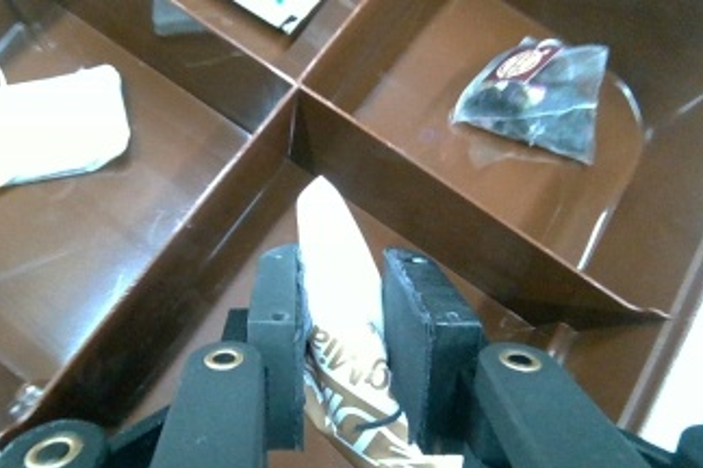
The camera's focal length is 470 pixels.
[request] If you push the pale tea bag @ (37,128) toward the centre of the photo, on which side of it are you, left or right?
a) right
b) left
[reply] b) left
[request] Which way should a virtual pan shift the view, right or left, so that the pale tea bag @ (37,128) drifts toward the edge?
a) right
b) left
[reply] a) right
